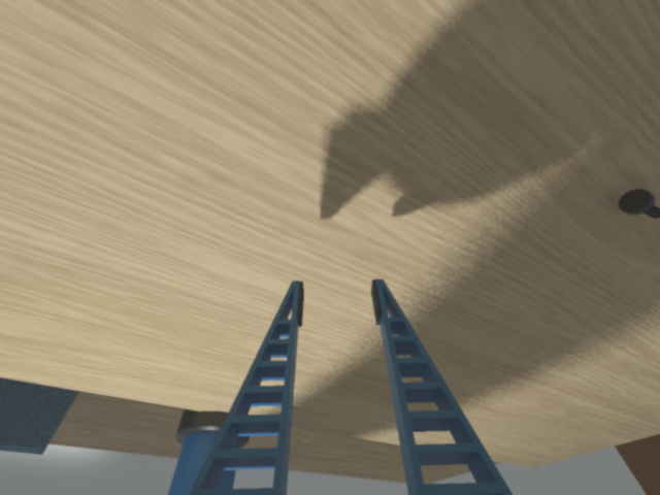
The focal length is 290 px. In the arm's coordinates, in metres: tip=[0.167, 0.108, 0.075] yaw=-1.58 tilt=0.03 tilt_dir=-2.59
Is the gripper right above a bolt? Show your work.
Bolt: at (639, 203)
Spot straight below the gripper: (333, 229)
Gap right in the picture: about 0.170 m
Gap up in the picture: about 0.020 m
Picture right, in the arm's axes = (cos(yaw), sin(yaw)) = (cos(-1.58), sin(-1.58)) = (-0.009, -1.000)
Picture up, in the arm's axes = (-sin(yaw), cos(yaw)) = (1.000, -0.009)
Move = gap right * picture right + gap up * picture up = 0.170 * (-0.009, -1.000) + 0.020 * (1.000, -0.009) = (0.018, -0.170) m
New position = tip + move = (0.167, 0.108) + (0.018, -0.170) = (0.185, -0.062) m
Length of the move = sqrt(0.018^2 + (-0.170)^2) = 0.171 m
Lined up (within 0.02 m)? 0.171 >= 0.02, so no
